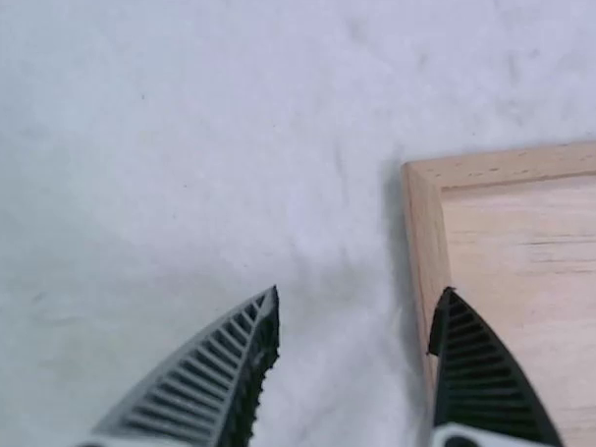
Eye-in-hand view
1. Checking: how far is the spot at <115, 317> from the spot at <201, 417>? [inches] Answer in a sentence.
The spot at <115, 317> and the spot at <201, 417> are 3 in apart.
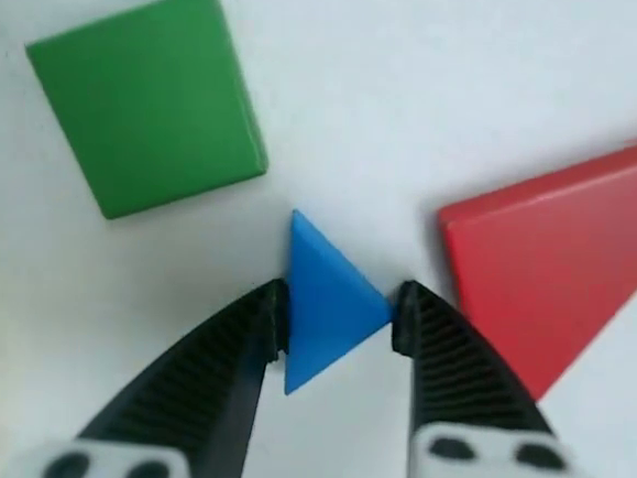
2. Checking: how far is the spot at <462, 300> from the spot at <24, 341>? [inches] Answer in a sentence.
The spot at <462, 300> and the spot at <24, 341> are 4 in apart.
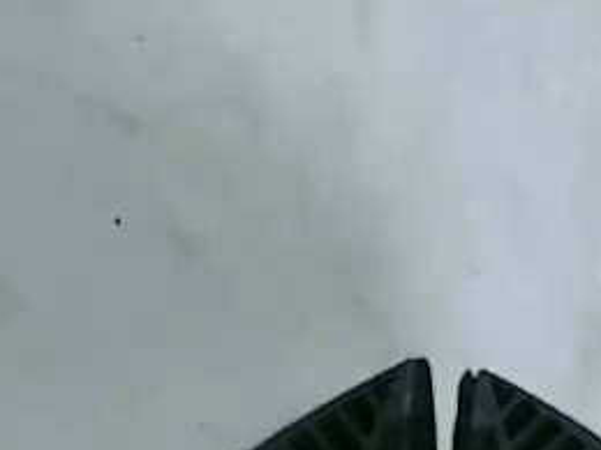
3. Checking: how far is the spot at <544, 409> from the spot at <576, 10>? [inches] Answer in a sentence.
The spot at <544, 409> and the spot at <576, 10> are 2 in apart.
